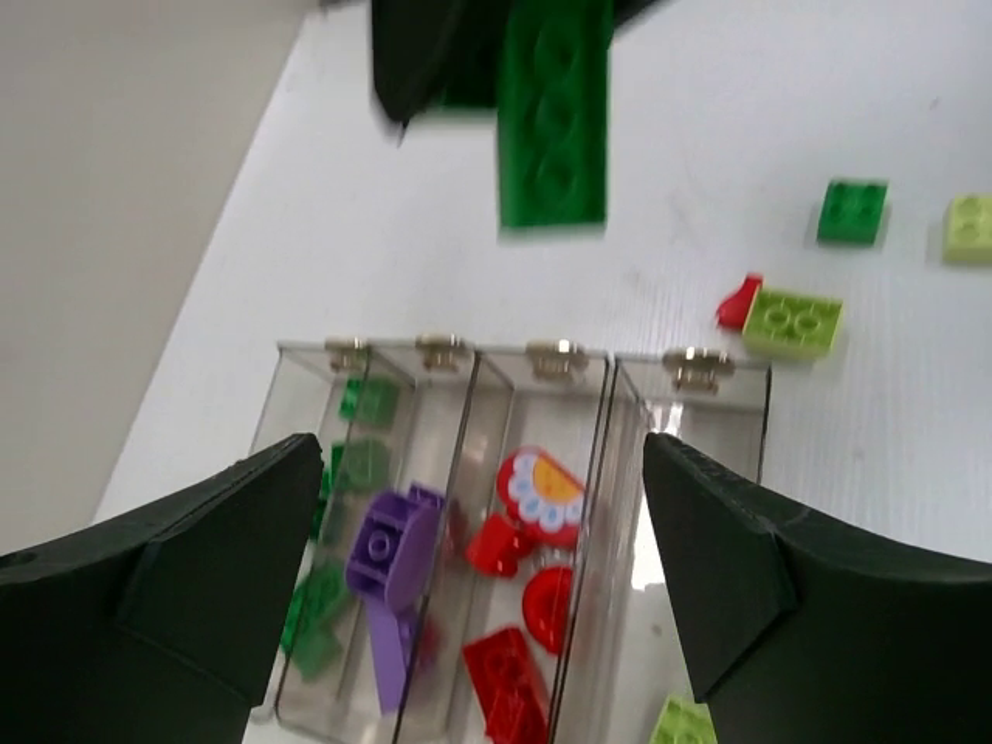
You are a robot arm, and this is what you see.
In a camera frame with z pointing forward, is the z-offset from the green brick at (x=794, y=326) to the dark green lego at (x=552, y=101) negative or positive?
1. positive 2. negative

2. negative

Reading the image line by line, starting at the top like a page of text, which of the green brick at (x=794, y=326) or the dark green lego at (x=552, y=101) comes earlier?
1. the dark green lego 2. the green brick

1. the dark green lego

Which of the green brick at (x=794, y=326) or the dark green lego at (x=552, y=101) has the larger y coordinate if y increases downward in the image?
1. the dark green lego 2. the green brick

2. the green brick

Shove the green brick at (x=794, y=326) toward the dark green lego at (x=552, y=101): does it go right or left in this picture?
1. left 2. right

1. left

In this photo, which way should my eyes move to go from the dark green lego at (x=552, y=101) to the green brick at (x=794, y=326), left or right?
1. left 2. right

2. right

